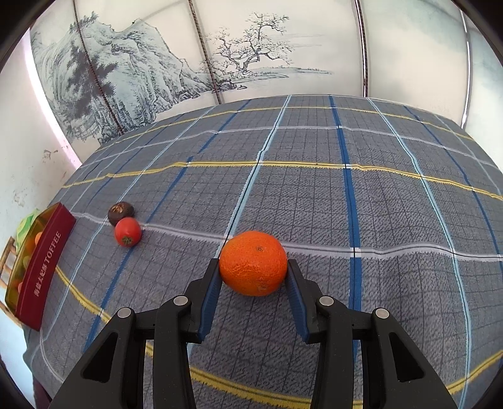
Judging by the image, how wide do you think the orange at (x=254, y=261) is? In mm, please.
about 39 millimetres
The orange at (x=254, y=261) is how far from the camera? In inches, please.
about 4.0 inches
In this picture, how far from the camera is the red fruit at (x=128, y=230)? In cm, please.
about 16.6 centimetres
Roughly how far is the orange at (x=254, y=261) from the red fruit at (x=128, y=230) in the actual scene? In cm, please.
about 14.1 centimetres
